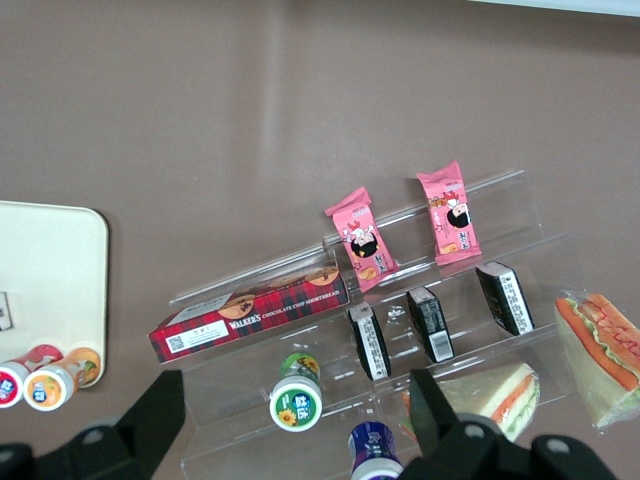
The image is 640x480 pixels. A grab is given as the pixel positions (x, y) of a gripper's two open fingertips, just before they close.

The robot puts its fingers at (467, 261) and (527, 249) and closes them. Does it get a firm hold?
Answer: No

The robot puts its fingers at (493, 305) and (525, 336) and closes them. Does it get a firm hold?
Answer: No

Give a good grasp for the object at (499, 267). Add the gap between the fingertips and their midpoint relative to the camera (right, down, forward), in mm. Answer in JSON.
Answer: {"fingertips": [[473, 304], [532, 293]], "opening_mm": 71, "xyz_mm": [209, 68, 448]}

